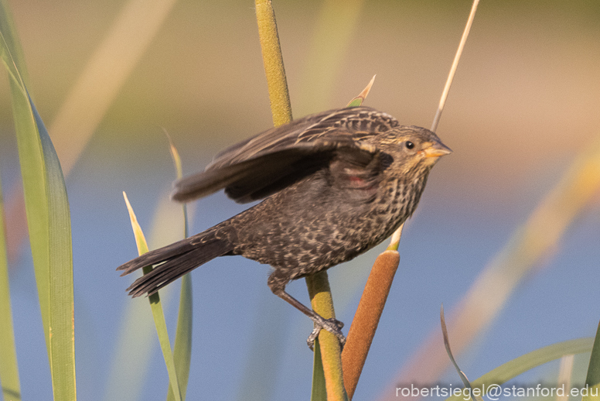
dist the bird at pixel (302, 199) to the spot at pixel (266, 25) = 8.8 cm
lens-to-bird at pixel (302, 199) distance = 36.7 cm
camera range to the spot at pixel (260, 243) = 38.6 cm
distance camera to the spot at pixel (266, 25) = 31.8 cm
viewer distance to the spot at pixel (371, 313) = 33.9 cm
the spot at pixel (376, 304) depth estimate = 33.9 cm
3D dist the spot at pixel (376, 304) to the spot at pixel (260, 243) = 7.6 cm
